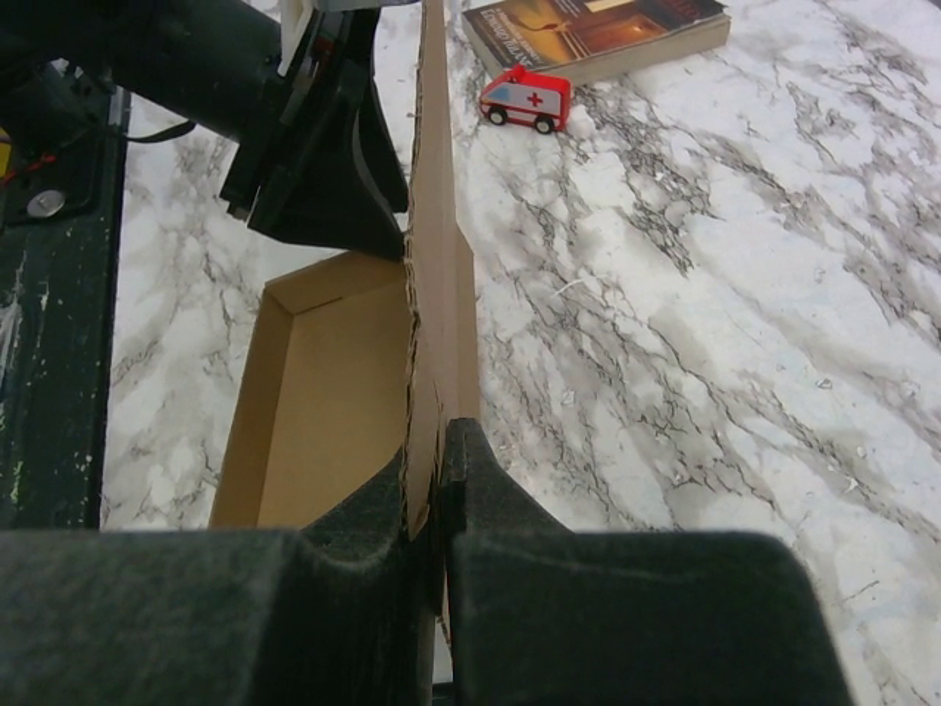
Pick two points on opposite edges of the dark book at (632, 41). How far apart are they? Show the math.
Actual size ≈ 21.4 cm
Opposite edges: (472, 41), (724, 41)
Size in pixels = 724 − 472 = 252 px
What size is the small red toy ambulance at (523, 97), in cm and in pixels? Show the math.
Actual size ≈ 6.7 cm
Opposite edges: (485, 90), (570, 107)
Size in pixels = √((570 − 485)² + (107 − 90)²) = 87 px
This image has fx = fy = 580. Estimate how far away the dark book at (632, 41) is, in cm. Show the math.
Depth = focal length × actual size / size in pixels = 580 × 21.4 / 252 = 49.3 cm
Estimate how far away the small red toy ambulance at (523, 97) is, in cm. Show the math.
Depth = focal length × actual size / size in pixels = 580 × 6.7 / 87 = 44.7 cm
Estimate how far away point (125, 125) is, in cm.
50.8
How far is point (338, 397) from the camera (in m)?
0.335
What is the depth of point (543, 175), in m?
0.429
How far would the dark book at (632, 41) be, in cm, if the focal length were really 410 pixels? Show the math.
Depth = focal length × actual size / size in pixels = 410 × 21.4 / 252 = 34.8 cm
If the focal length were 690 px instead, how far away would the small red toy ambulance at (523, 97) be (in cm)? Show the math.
Depth = focal length × actual size / size in pixels = 690 × 6.7 / 87 = 53.1 cm
